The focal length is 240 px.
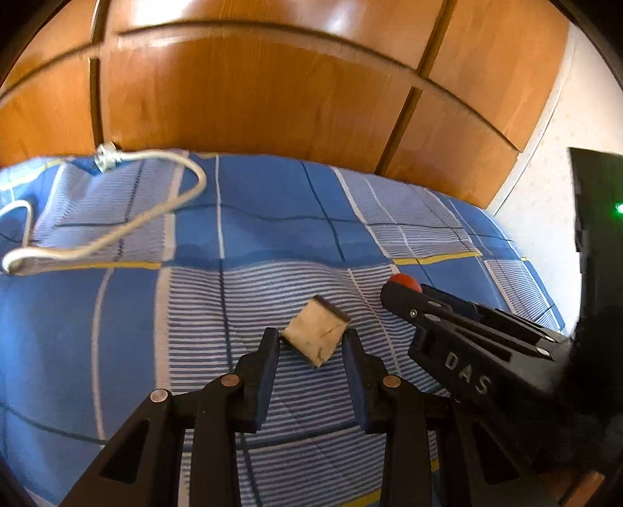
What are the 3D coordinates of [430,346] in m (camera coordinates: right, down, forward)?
(0.045, 0.028, 0.077)

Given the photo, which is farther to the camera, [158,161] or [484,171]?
[484,171]

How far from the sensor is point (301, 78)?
0.197 meters

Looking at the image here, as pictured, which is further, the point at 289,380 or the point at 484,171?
the point at 484,171

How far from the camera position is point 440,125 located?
0.899 feet

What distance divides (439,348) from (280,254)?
0.378 ft

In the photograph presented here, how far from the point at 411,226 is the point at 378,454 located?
21.5 centimetres

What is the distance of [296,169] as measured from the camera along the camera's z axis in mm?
233

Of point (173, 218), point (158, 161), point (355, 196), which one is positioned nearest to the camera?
point (173, 218)

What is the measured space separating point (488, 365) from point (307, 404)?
0.289ft

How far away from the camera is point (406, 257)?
20.1 centimetres

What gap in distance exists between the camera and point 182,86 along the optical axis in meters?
0.165

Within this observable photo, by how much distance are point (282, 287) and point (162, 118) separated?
9.01 inches

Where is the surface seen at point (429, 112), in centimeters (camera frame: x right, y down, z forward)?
(17.3, -22.8, 25.5)

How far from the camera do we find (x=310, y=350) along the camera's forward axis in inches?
4.21

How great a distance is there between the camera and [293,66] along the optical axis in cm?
18.4

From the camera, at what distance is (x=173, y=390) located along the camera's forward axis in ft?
0.304
